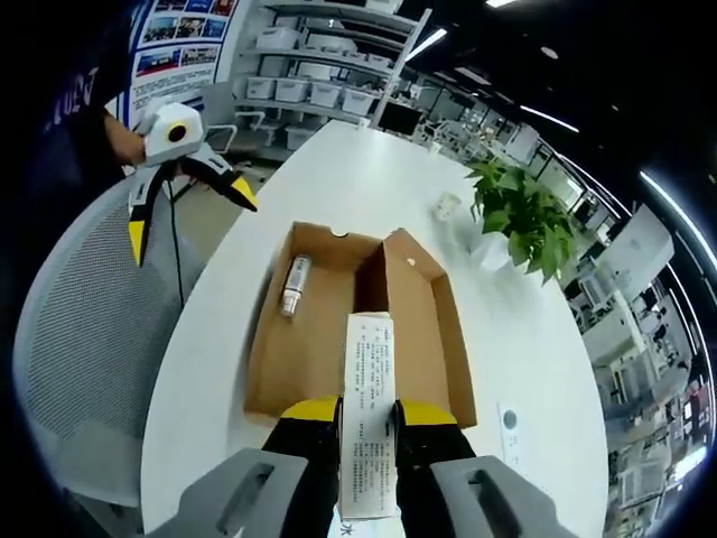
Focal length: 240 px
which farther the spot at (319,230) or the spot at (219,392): The spot at (319,230)
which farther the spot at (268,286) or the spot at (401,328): The spot at (268,286)
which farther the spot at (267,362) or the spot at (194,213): The spot at (194,213)
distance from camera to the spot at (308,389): 288 mm
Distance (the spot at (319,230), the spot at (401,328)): 199 mm
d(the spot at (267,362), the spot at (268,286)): 134 mm
